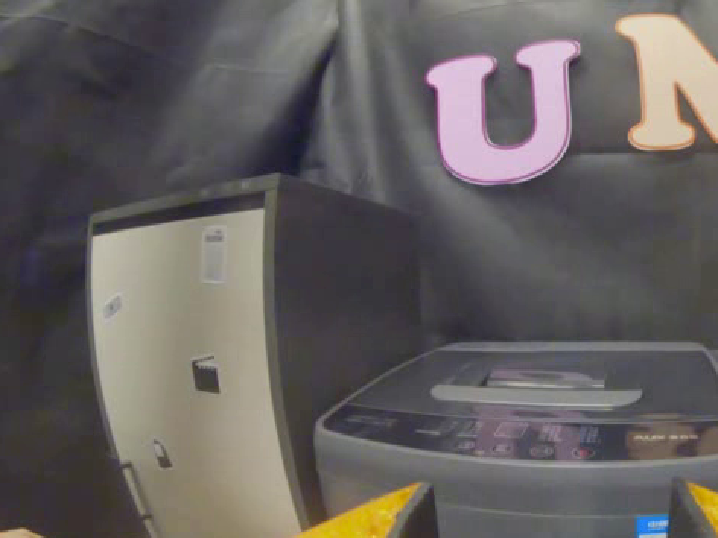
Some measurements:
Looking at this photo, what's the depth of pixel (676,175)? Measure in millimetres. Its depth is about 650 millimetres.
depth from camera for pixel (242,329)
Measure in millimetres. About 442 millimetres from the camera.
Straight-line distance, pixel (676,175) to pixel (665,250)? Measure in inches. The distance is about 5.6 inches.
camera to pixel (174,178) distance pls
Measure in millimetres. Pixel (174,178) sits about 852 millimetres away.
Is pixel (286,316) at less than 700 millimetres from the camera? Yes
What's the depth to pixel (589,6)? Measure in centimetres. Its depth is about 72.9 centimetres.
